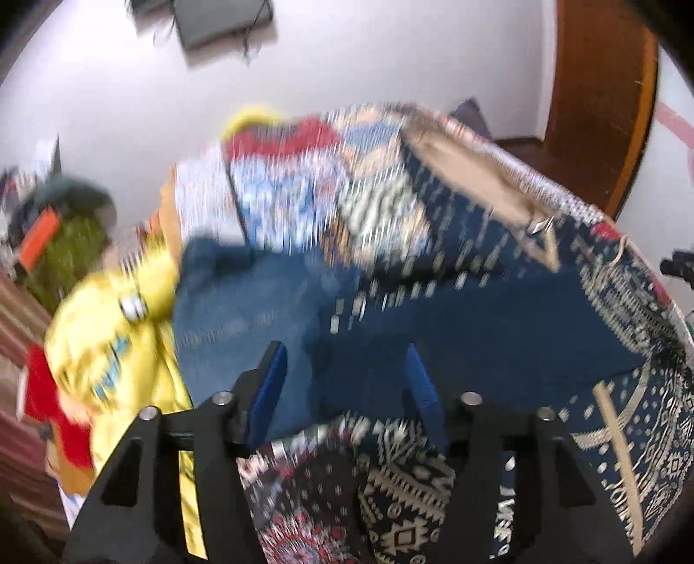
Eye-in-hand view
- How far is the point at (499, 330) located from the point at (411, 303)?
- About 0.090 metres, straight-line.
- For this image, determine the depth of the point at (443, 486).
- Maybe 0.147 metres.
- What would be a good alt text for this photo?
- A black gripper with two blue-tipped fingers reaches over clothes and patterned fabrics spread out in a room.
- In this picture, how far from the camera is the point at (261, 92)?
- It's 0.918 metres away.
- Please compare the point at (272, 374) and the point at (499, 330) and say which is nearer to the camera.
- Closer: the point at (272, 374)
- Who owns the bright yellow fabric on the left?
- The photo can't show who owns the yellow fabric, so I can't tell.
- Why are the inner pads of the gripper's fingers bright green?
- The inner pads of the gripper's fingers aren't green; they are blue.
